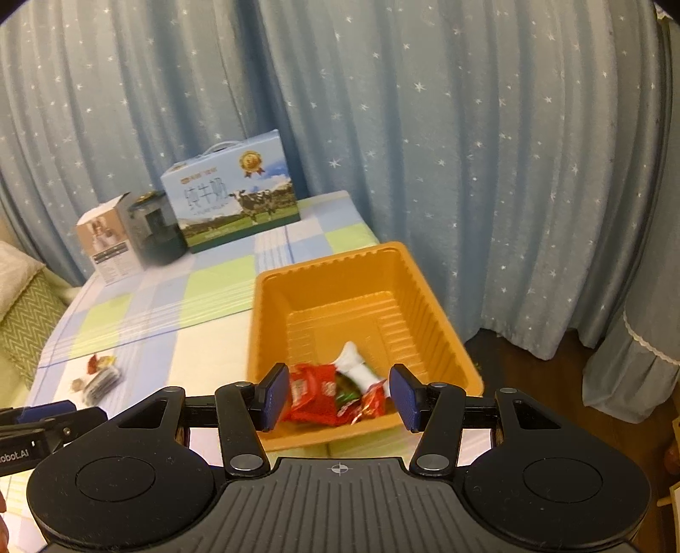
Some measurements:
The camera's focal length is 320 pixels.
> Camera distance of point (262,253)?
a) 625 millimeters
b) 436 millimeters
a
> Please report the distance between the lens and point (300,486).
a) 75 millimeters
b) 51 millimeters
b
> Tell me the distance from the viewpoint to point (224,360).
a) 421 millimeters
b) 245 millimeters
a
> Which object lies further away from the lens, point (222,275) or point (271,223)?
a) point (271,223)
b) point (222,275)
a
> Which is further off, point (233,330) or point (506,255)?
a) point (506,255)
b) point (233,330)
a
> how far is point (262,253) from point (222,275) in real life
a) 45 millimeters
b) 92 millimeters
b
